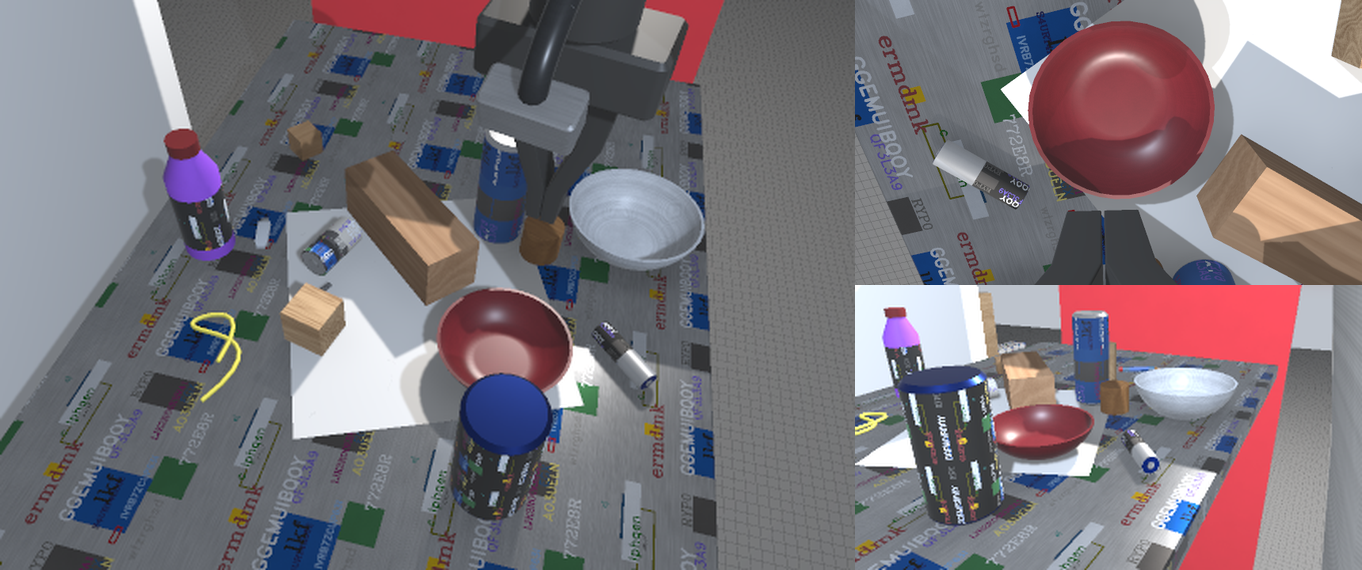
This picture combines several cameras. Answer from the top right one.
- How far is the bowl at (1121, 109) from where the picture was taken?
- About 355 millimetres.
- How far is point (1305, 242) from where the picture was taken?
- About 332 millimetres.
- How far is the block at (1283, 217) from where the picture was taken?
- About 324 millimetres.
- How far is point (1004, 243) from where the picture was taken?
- About 399 millimetres.
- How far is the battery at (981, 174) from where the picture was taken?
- About 355 millimetres.
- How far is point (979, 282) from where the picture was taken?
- About 413 millimetres.
